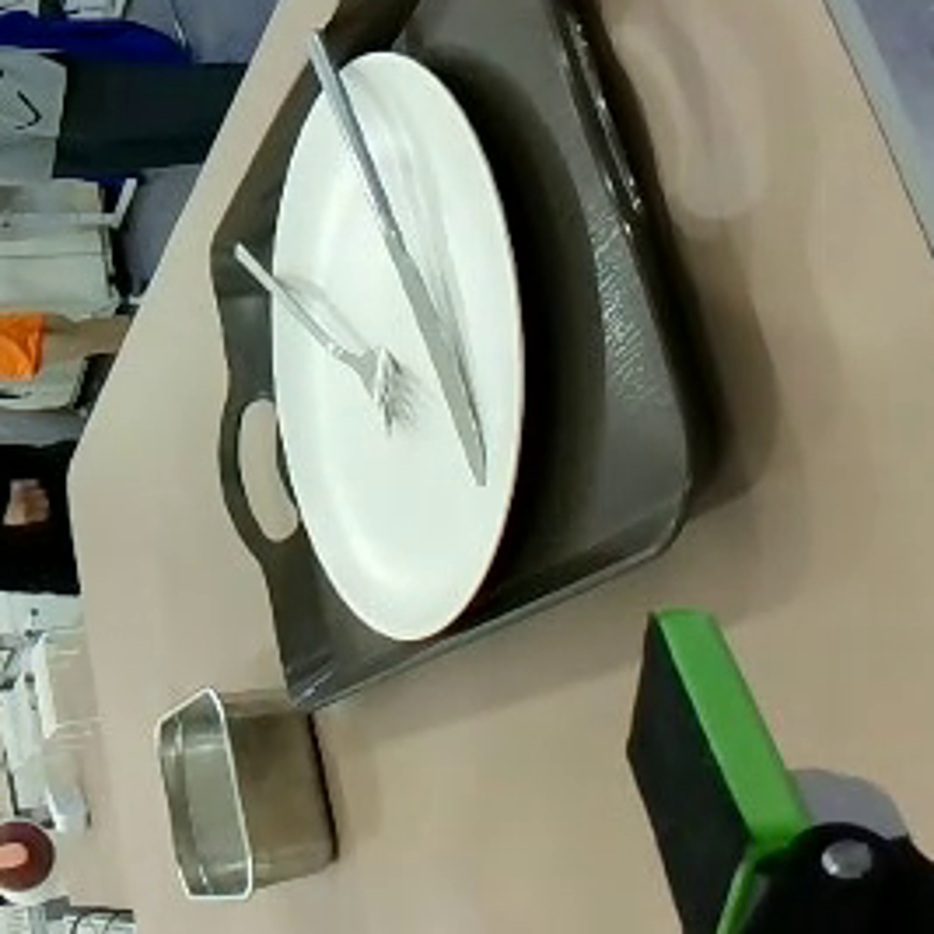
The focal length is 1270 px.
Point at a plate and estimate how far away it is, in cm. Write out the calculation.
Location: (404, 533)
Edges: (398, 57), (398, 638)
Apparent size = 638 - 57 = 581 px
Physical size ≈ 25.2 cm
Depth = focal length × physical size / apparent size = 1270 × 25.2 / 581 = 55.1 cm
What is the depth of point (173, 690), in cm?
101.7
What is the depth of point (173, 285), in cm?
95.7
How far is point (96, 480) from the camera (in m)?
1.26
